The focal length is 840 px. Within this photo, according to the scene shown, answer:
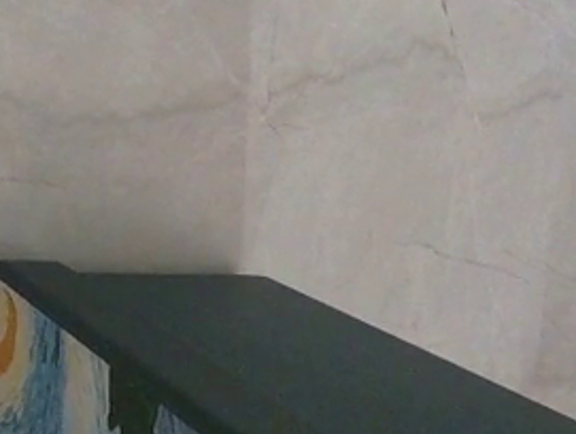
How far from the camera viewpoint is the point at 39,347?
0.517 feet

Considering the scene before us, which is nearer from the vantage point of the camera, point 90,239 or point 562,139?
point 90,239

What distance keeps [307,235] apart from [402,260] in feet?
0.14

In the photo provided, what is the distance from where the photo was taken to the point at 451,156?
271mm

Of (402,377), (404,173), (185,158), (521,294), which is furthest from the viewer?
(521,294)

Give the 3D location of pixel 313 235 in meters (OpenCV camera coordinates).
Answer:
(0.007, 0.006, 0.242)

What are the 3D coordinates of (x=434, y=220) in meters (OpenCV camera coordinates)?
(0.046, 0.001, 0.273)

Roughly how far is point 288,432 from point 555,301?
0.23 m

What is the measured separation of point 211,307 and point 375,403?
54 millimetres

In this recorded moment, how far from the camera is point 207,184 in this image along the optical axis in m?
0.21

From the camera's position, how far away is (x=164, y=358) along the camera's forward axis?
5.58 inches

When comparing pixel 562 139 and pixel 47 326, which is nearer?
pixel 47 326

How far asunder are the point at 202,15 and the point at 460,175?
0.11 metres

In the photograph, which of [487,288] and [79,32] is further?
[487,288]

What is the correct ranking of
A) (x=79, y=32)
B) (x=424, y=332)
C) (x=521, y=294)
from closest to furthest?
(x=79, y=32)
(x=424, y=332)
(x=521, y=294)

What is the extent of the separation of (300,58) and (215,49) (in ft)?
0.09

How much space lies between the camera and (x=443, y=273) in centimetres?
28.2

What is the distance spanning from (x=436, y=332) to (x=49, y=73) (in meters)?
0.16

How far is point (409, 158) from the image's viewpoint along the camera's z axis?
0.26 metres

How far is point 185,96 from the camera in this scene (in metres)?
0.21

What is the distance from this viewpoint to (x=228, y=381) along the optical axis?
0.14 meters

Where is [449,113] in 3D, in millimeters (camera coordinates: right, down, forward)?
(49, -31, 265)

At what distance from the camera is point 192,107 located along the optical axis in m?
0.21
